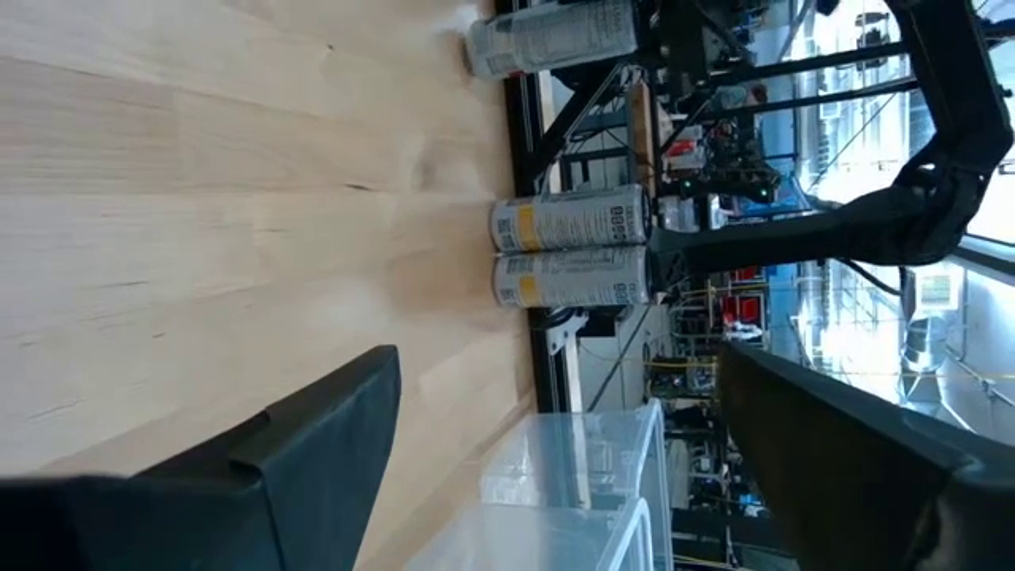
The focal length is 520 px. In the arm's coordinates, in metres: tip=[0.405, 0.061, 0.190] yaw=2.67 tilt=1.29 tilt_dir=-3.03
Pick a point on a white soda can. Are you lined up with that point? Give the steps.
White soda can: at (547, 37)
Where the gripper would land if lowered vertically: (0, 374)
Offset right in the picture ≈ 0.307 m
Offset up in the picture ≈ 0.316 m
Picture right, in the arm's axes = (cos(yaw), sin(yaw)) = (cos(2.67), sin(2.67)) = (-0.891, 0.454)
Picture up, in the arm's axes = (-sin(yaw), cos(yaw)) = (-0.454, -0.891)
Move = offset right × picture right + offset up × picture up = 0.307 × (-0.891, 0.454) + 0.316 × (-0.454, -0.891) = (-0.417, -0.142) m
Target = tip + move = (0.405, 0.061) + (-0.417, -0.142) = (-0.012, -0.081) m
Length of the move = √((-0.417)² + (-0.142)²) = 0.441 m
Lined up (within 0.02 m)? 0.441 ≥ 0.02, so no
